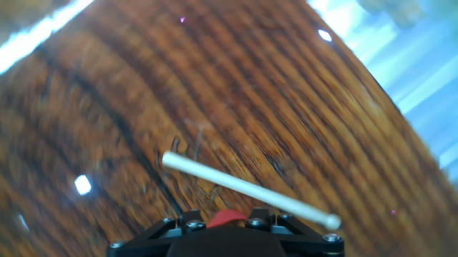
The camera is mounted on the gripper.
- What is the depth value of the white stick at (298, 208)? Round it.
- I'd estimate 39 cm.
